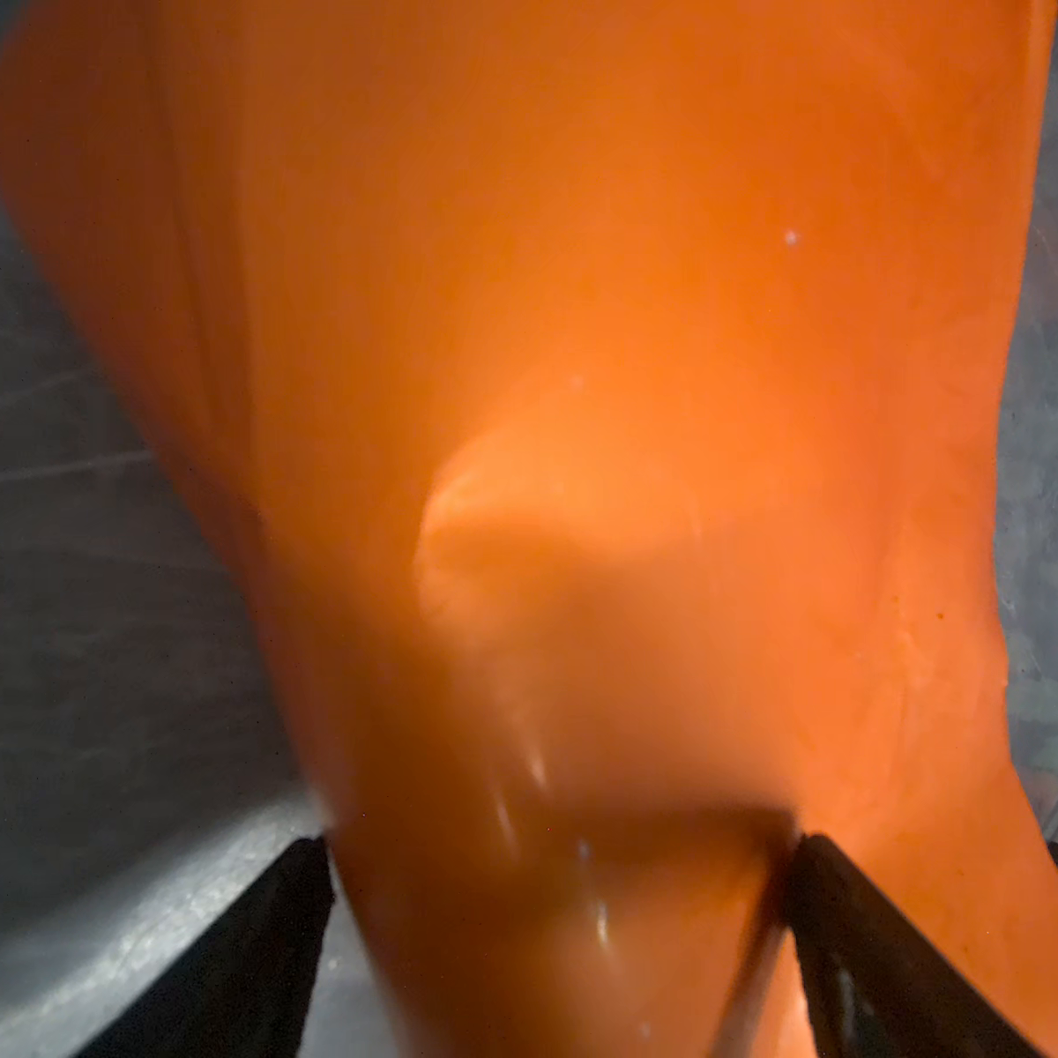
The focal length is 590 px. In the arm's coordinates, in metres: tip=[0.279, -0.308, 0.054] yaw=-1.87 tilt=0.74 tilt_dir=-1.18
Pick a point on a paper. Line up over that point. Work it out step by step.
Paper: at (575, 365)
Spot straight below the gripper: (558, 878)
Offset right in the image ≈ -0.020 m, ignoring height (the point only appears right of the landing spot because of the viewpoint)
Offset up in the image ≈ 0.067 m
Image right, in the arm's axes = (cos(yaw), sin(yaw)) = (cos(-1.87), sin(-1.87)) = (-0.295, -0.956)
Image up, in the arm's axes = (-sin(yaw), cos(yaw)) = (0.956, -0.295)
Move = offset right × image right + offset up × image up = -0.020 × (-0.295, -0.956) + 0.067 × (0.956, -0.295) = (0.070, -0.001) m
Target = tip + move = (0.279, -0.308) + (0.070, -0.001) = (0.349, -0.309) m
Length of the move = √(0.070² + (-0.001)²) = 0.070 m
Lined up already (within 0.02 m)? 0.070 ≥ 0.02, so no
